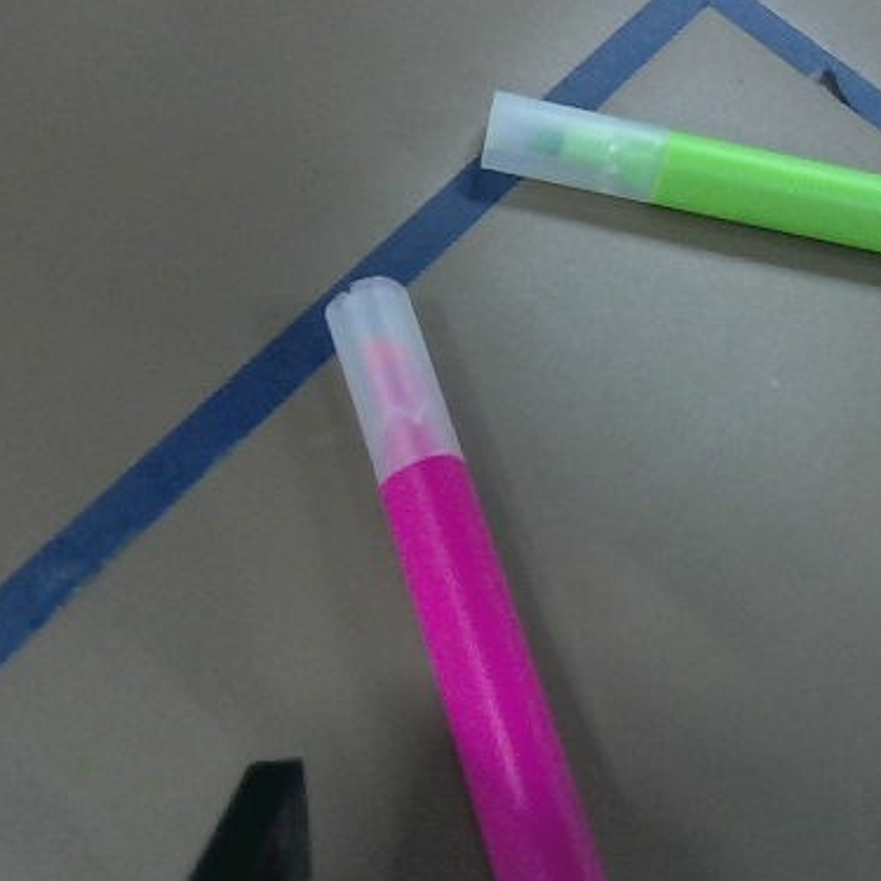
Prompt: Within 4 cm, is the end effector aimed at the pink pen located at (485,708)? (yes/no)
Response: yes

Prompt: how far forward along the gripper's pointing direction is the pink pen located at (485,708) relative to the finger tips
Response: 0.9 cm

